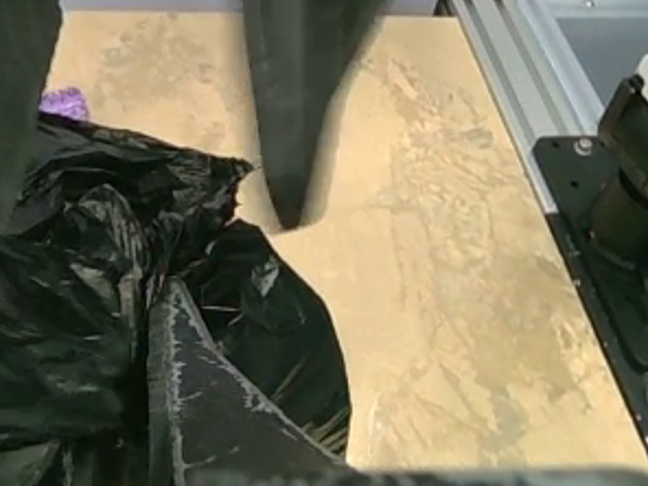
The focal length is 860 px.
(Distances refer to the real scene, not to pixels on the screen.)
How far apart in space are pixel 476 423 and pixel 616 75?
38.3cm

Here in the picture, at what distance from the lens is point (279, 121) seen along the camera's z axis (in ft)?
0.384

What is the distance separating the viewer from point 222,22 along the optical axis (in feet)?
2.417

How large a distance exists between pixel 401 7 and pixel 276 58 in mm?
739

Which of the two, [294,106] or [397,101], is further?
[397,101]

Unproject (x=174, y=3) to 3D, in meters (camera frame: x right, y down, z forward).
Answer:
(-0.135, -0.217, 0.747)

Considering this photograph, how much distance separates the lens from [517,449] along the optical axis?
55.0cm

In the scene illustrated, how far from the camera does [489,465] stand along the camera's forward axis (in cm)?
53.9

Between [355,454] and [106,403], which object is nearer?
[106,403]

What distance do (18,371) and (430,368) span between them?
48.9cm

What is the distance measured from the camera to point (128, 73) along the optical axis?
2.225 ft

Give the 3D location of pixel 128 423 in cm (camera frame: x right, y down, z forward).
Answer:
(-2.1, 1.9, 9.0)

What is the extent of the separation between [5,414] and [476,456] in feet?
1.591

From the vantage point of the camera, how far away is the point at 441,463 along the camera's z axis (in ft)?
1.751

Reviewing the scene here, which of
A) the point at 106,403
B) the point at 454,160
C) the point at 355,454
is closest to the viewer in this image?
the point at 106,403

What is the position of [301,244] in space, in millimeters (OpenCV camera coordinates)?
(-18, 0, 610)

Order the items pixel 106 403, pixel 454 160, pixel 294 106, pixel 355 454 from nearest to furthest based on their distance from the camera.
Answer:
pixel 106 403
pixel 294 106
pixel 355 454
pixel 454 160

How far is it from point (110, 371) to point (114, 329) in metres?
0.016

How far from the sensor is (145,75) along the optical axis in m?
0.680

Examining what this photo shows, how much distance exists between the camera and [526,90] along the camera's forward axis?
0.748 metres

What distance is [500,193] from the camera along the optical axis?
2.217ft
